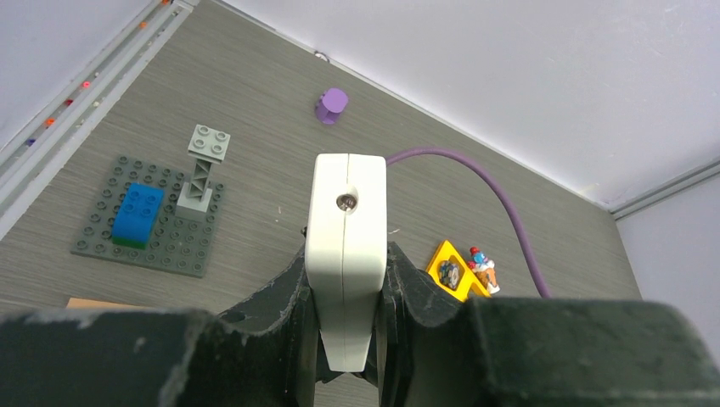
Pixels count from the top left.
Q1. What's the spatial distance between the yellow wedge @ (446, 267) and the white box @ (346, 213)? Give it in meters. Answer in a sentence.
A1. Measured point to point, the yellow wedge @ (446, 267) and the white box @ (346, 213) are 0.501 m apart.

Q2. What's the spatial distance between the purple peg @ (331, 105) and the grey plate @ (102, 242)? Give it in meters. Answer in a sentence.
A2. Measured point to point, the purple peg @ (331, 105) and the grey plate @ (102, 242) are 0.387 m apart.

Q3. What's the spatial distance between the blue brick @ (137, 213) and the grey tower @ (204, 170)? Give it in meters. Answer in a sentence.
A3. Measured point to point, the blue brick @ (137, 213) and the grey tower @ (204, 170) are 0.080 m apart.

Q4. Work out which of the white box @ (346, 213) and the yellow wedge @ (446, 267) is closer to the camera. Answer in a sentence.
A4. Of the white box @ (346, 213) and the yellow wedge @ (446, 267), the one in front from the camera's view is the white box.

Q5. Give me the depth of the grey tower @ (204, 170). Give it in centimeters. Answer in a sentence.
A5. The grey tower @ (204, 170) appears at a camera distance of 37.7 cm.

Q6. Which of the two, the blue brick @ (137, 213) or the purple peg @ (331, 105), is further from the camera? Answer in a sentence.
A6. When the blue brick @ (137, 213) and the purple peg @ (331, 105) are compared by camera distance, the farther is the purple peg.

